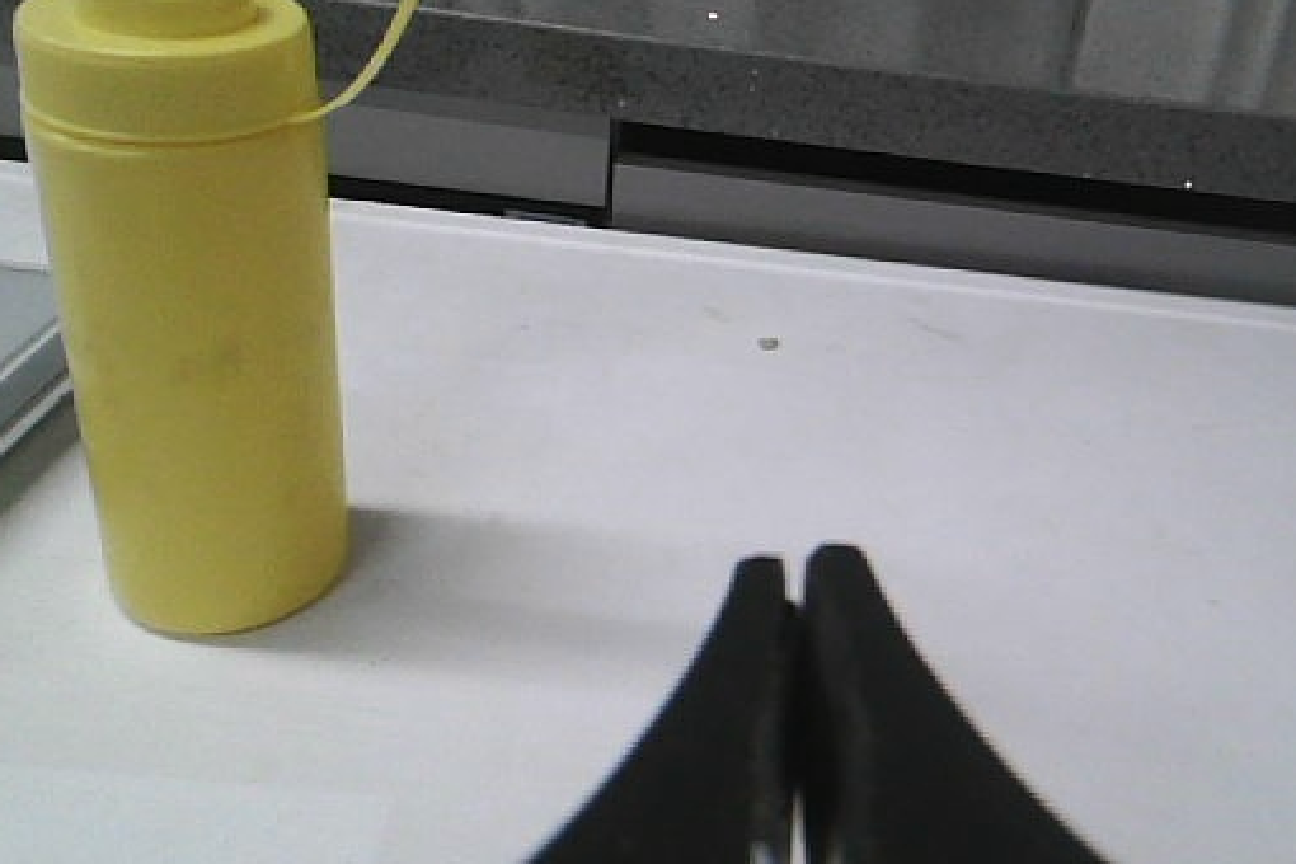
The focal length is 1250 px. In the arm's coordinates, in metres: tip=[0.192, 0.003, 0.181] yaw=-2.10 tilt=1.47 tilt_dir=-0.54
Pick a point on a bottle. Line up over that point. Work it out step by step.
Bottle: pixel (194, 288)
Spot straight below the gripper: below the image
Offset right in the image ≈ -0.138 m
Offset up in the image ≈ 0.171 m
Image right, in the arm's axes = (cos(yaw), sin(yaw)) = (cos(-2.10), sin(-2.10)) = (-0.505, -0.863)
Image up, in the arm's axes = (-sin(yaw), cos(yaw)) = (0.863, -0.505)
Move = offset right × image right + offset up × image up = -0.138 × (-0.505, -0.863) + 0.171 × (0.863, -0.505) = (0.217, 0.033) m
Goal = tip + move = (0.192, 0.003) + (0.217, 0.033) = (0.409, 0.036) m
Length of the move = √(0.217² + 0.033²) = 0.219 m
Lined up before the move (within 0.02 m)? 0.219 ≥ 0.02, so no
